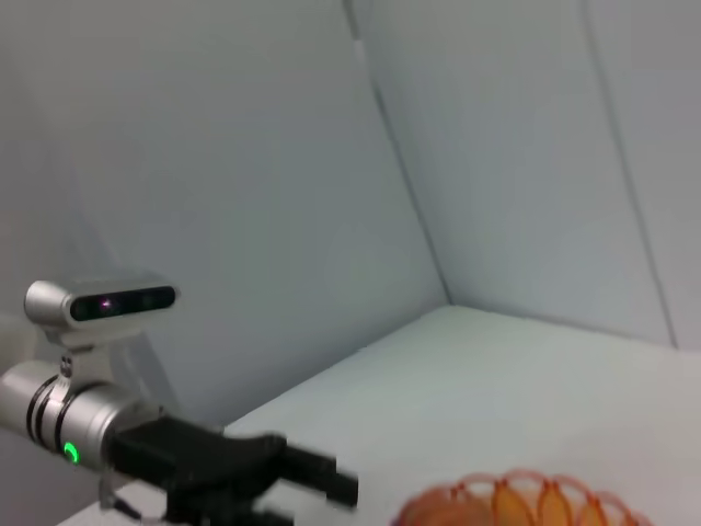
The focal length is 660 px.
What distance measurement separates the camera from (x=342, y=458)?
626 millimetres

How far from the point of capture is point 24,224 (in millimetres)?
758

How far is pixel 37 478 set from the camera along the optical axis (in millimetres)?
822

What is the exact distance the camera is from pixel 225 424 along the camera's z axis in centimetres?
85.5

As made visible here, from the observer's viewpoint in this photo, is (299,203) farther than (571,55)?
Yes

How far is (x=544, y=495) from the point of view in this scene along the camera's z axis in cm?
46.5

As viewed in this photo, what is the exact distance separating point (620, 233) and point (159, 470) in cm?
42.6

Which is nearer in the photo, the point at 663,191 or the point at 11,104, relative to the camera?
the point at 663,191

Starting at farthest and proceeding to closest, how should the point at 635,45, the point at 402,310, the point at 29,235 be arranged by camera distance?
1. the point at 402,310
2. the point at 29,235
3. the point at 635,45

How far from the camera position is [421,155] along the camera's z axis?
873 mm

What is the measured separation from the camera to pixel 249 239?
0.85m

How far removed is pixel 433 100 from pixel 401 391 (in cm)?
34.5

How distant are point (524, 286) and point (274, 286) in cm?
31.6

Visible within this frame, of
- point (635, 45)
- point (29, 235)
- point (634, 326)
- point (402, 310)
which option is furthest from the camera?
point (402, 310)

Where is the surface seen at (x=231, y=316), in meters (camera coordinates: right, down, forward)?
(-0.161, 0.066, 0.846)

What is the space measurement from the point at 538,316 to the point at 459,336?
0.321ft

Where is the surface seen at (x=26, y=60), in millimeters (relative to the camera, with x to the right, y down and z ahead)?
(-368, -226, 744)

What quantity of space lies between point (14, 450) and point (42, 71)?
450 mm

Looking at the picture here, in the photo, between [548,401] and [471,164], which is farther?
[471,164]

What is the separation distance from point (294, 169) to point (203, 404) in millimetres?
324

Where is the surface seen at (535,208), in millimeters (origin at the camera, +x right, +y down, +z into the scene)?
(184, -58, 691)

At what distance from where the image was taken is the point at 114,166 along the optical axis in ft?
2.57

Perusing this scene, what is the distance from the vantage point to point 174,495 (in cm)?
38.6
